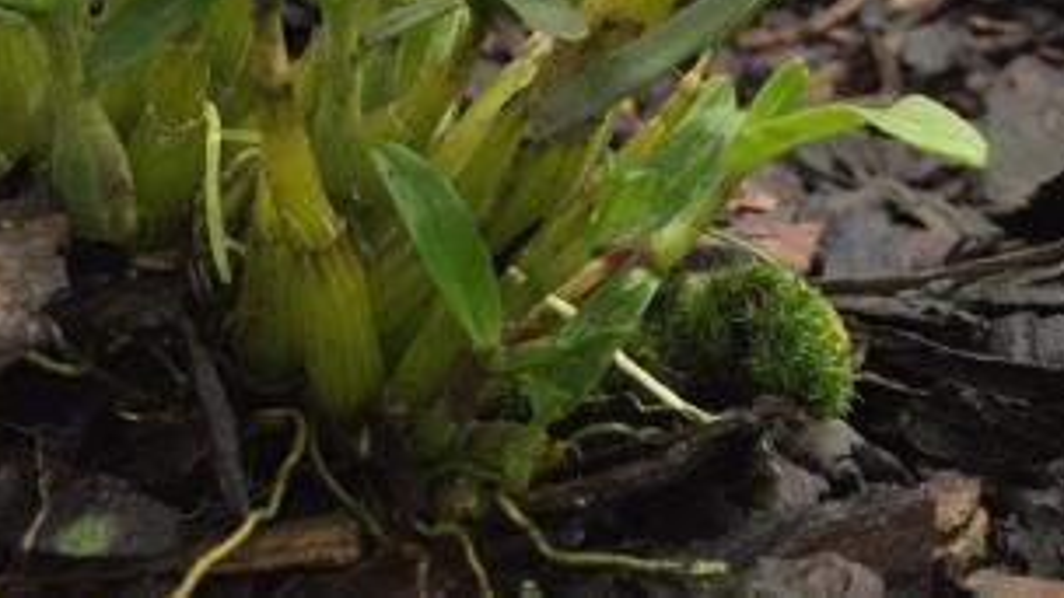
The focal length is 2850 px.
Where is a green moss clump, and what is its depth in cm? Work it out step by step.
Position in the image: (750, 337)
Edge pixels: (652, 309), (852, 368)
Size in pixels = √((852 - 652)² + (368 - 309)²) = 209 px
Real size ≈ 3.3 cm
Distance = focal length × real size / size in pixels = 2850 × 3.3 / 209 = 45.0 cm
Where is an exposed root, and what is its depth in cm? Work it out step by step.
Position in the image: (607, 557)
Edge pixels: (502, 512), (726, 575)
Size in pixels = √((726 - 502)² + (575 - 512)²) = 233 px
Real size ≈ 3.4 cm
Distance = focal length × real size / size in pixels = 2850 × 3.4 / 233 = 41.6 cm
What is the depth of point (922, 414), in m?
0.472
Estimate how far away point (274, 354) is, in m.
0.427
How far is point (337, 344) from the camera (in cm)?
41.5
